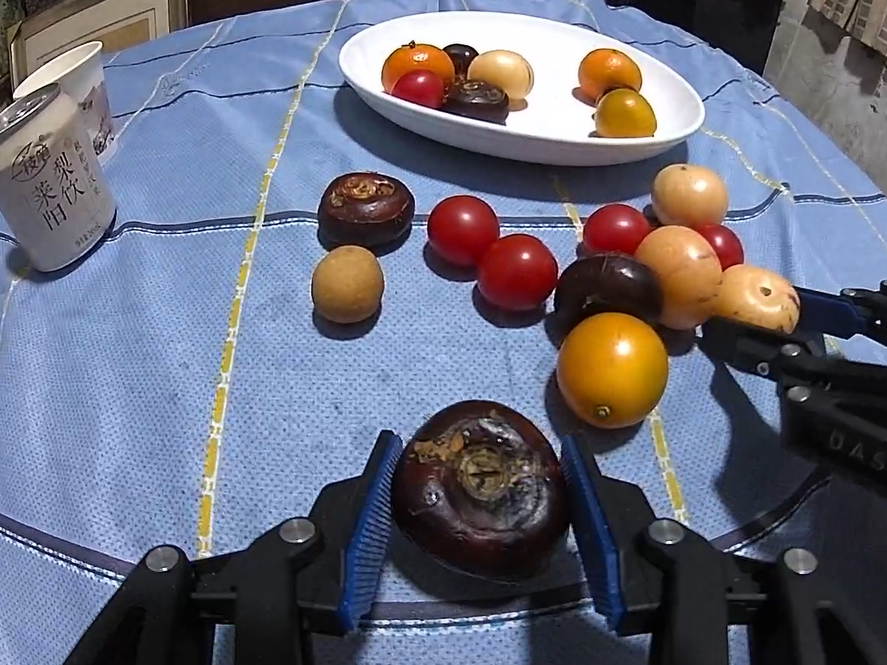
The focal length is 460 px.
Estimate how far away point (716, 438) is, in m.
0.160
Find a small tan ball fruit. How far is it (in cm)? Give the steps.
Position in the image: (346, 284)
Edges: (347, 245), (347, 325)
Span in the image = 325 - 245 = 80 px
Real span ≈ 2.9 cm
Distance = focal length * real span / span in the image = 460 * 2.9 / 80 = 16.7 cm
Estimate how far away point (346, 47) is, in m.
0.268
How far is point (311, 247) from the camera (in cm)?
19.7
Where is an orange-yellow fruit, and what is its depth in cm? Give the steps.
Position in the image: (612, 369)
Edges: (612, 312), (612, 429)
Span in the image = 429 - 312 = 117 px
Real span ≈ 3.8 cm
Distance = focal length * real span / span in the image = 460 * 3.8 / 117 = 14.9 cm
